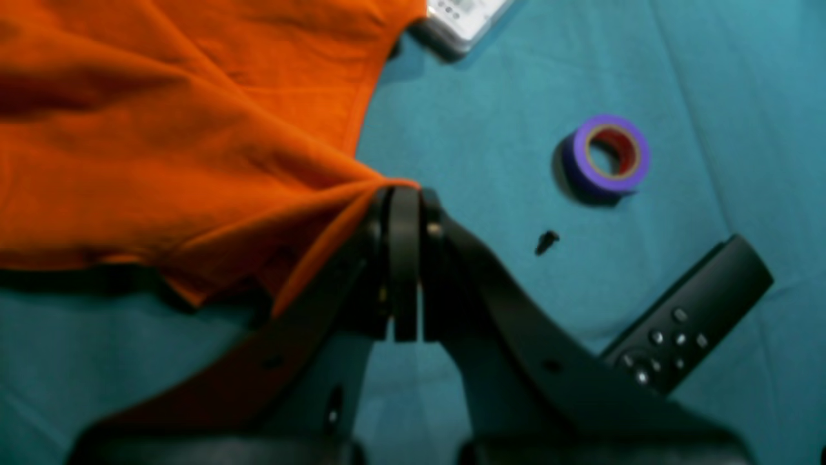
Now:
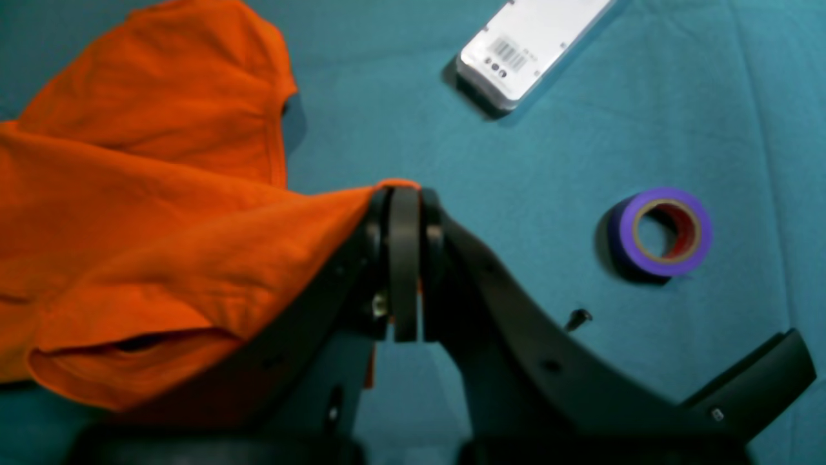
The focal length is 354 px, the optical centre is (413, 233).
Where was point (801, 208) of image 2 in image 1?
[716, 134]
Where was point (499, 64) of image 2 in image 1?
[452, 8]
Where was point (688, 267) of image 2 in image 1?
[636, 180]
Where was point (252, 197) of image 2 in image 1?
[211, 115]
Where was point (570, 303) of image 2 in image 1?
[537, 227]
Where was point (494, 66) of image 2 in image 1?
[448, 9]
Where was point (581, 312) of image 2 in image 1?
[549, 234]
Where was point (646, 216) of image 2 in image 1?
[594, 141]
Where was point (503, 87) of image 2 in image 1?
[457, 28]
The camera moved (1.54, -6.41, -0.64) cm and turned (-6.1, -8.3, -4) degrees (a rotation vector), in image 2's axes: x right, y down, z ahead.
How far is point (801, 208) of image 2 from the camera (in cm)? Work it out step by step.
Match in image 1: (716, 134)
Lens distortion: small
Corrected for the turn = (716, 134) rotated by (6.1, 8.3, 4) degrees = (842, 100)
Disparity in y = 100 - 208 = -108 px
Pixels from centre = 100 - 233 = -133 px
Depth = (focal length * move down - pixels from centre * move ahead) / disparity = (354 * (-6.41) - (-133) * (-0.64)) / (-108) = (-2269.14 - 85.12) / (-108) = -2354.26 / (-108) = 21.8 cm
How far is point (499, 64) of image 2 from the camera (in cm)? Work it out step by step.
Match in image 1: (452, 8)
Lens distortion: small
Corrected for the turn = (452, 8) rotated by (6.1, 8.3, 4) degrees = (530, -52)
Disparity in y = -52 - 64 = -116 px
Pixels from centre = -52 - 233 = -285 px
Depth = (focal length * move down - pixels from centre * move ahead) / disparity = (354 * (-6.41) - (-285) * (-0.64)) / (-116) = (-2269.14 - 182.4) / (-116) = -2451.54 / (-116) = 21.1 cm
